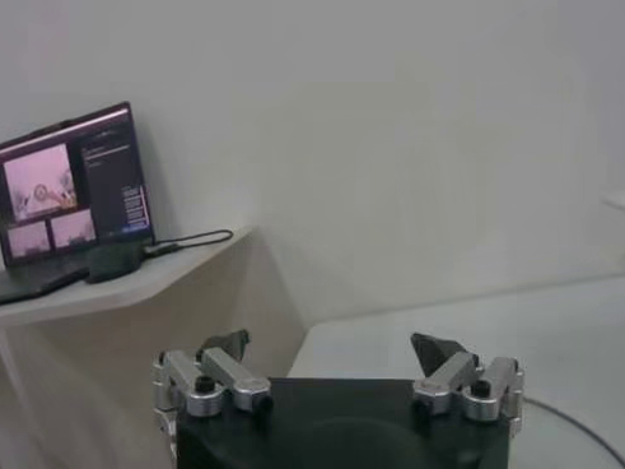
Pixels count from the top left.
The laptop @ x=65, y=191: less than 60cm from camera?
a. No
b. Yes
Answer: a
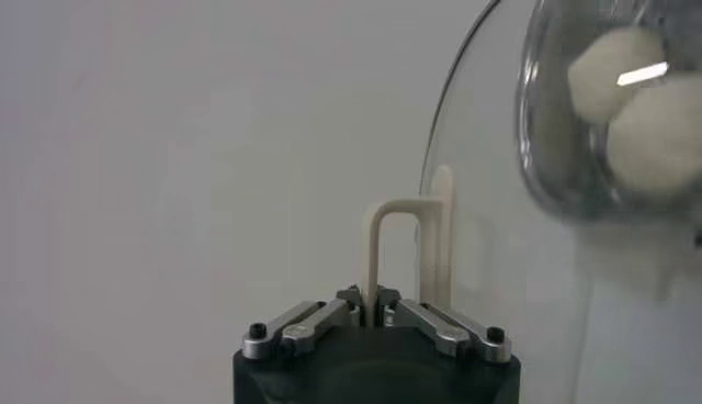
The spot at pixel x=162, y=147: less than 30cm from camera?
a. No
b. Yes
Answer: a
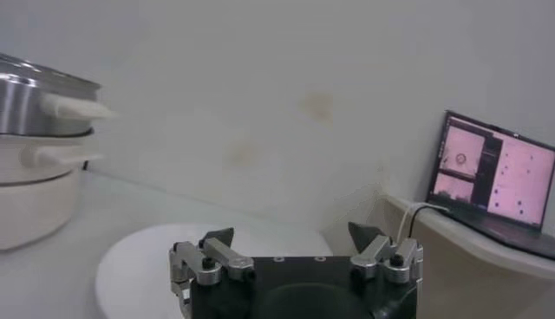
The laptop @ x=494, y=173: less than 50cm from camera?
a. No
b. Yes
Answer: a
